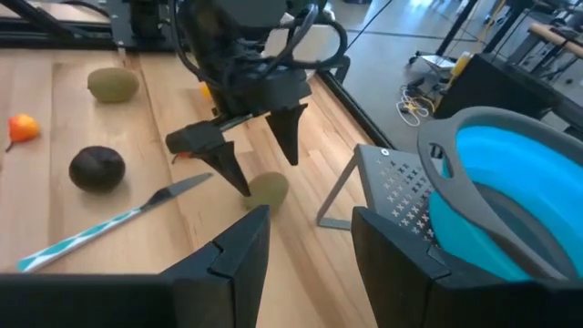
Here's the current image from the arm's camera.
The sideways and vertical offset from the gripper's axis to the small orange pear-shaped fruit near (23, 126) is 35.4 cm to the left and 2.9 cm down.
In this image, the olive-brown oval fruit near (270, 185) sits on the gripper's left.
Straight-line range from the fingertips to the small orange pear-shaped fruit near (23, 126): 44.9 cm.
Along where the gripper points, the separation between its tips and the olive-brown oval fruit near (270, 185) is 26.5 cm.
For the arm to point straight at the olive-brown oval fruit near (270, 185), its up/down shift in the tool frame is 10.8 cm down.
